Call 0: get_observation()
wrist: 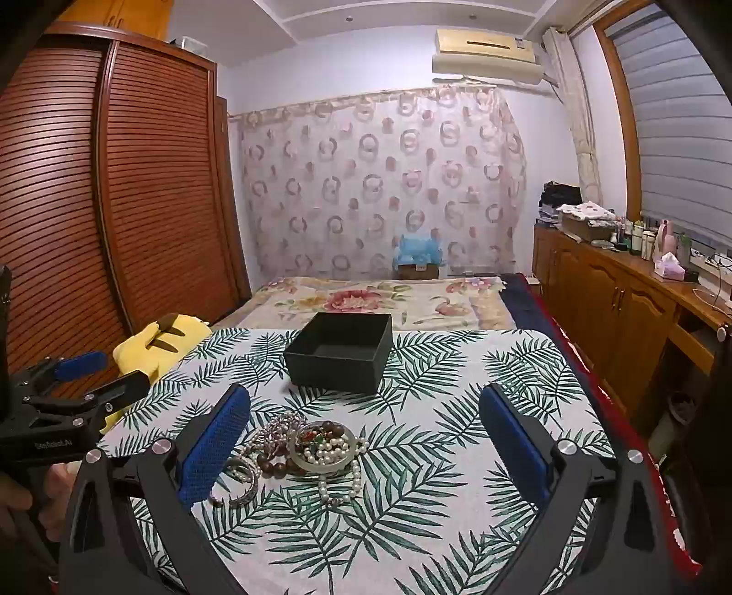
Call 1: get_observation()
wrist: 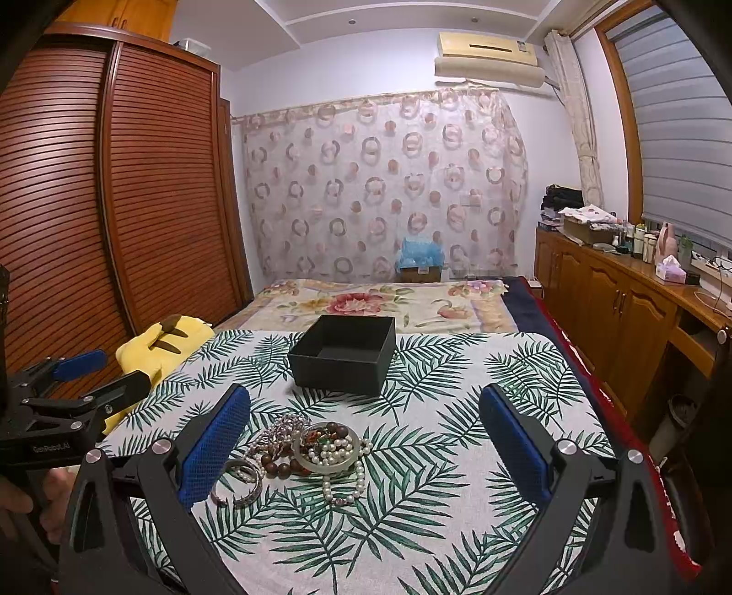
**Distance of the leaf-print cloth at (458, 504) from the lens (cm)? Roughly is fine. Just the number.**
20

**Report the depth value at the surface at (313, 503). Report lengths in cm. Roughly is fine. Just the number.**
22

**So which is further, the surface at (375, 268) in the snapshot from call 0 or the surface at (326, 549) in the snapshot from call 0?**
surface at (375, 268) in the snapshot from call 0

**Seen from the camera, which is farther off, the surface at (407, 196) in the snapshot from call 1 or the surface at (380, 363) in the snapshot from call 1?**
surface at (407, 196) in the snapshot from call 1

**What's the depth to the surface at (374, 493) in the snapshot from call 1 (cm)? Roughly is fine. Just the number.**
23

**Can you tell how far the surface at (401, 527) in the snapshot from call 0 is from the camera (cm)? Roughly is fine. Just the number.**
19

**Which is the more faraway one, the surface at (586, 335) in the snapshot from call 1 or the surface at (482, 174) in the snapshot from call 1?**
surface at (482, 174) in the snapshot from call 1

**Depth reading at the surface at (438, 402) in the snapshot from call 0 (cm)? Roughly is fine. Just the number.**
33

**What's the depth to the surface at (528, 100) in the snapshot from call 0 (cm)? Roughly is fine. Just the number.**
151

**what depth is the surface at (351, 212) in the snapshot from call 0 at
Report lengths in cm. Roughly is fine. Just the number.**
214

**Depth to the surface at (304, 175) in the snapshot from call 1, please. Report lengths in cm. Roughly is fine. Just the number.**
206

